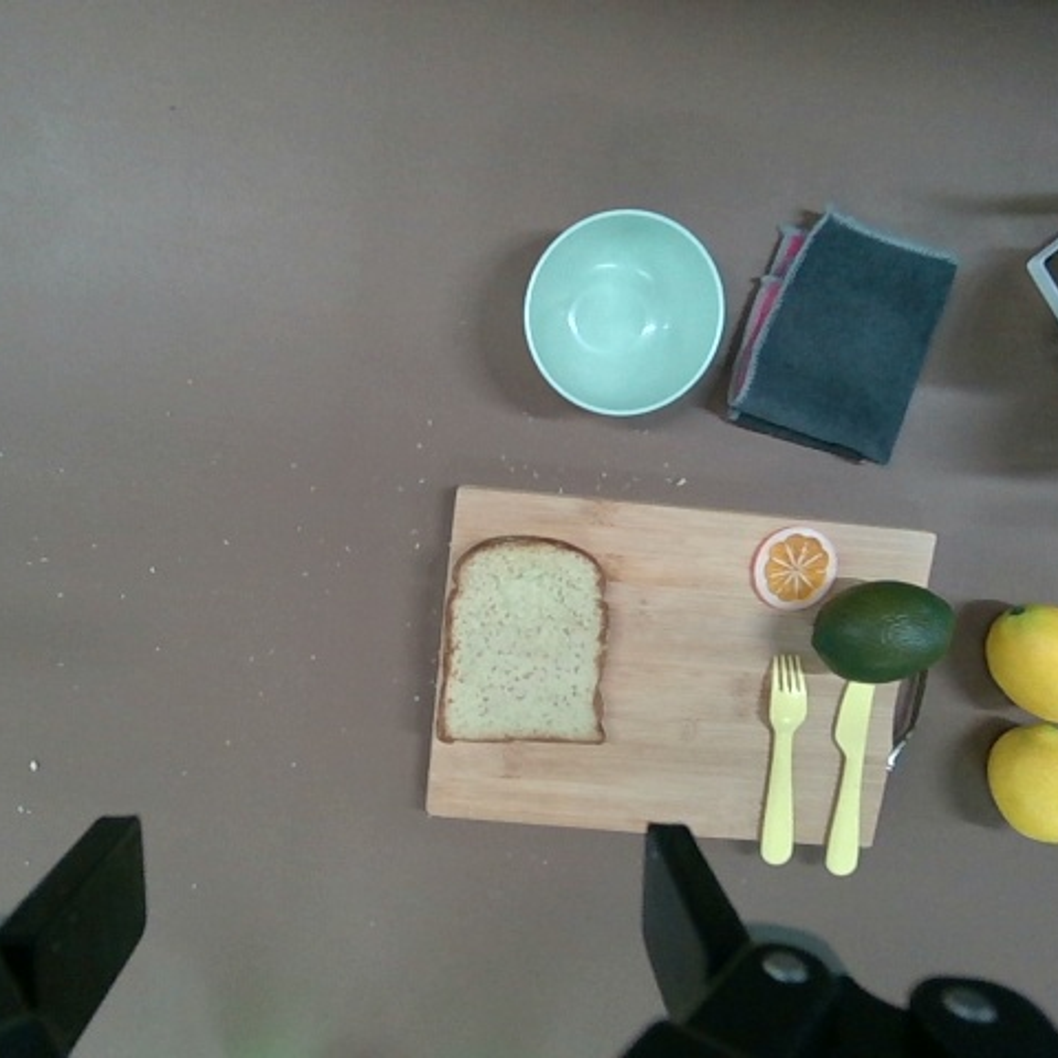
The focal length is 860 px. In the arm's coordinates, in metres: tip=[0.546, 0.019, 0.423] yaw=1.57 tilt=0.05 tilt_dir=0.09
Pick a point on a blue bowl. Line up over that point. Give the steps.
Blue bowl: at (624, 303)
Going straight down, the gripper lands at: (432, 519)
Offset right in the image ≈ 0.125 m
Offset up in the image ≈ 0.140 m
Image right, in the arm's axes = (cos(yaw), sin(yaw)) = (cos(1.57), sin(1.57)) = (0.001, 1.000)
Image up, in the arm's axes = (-sin(yaw), cos(yaw)) = (-1.000, 0.001)
Move = offset right · image right + offset up · image up = 0.125 · (0.001, 1.000) + 0.140 · (-1.000, 0.001) = (-0.140, 0.125) m
Target = tip + move = (0.546, 0.019) + (-0.140, 0.125) = (0.406, 0.144) m
Length of the move = √((-0.140)² + 0.125²) = 0.188 m
Lined up to begin with (within 0.02 m)? 0.188 ≥ 0.02, so no
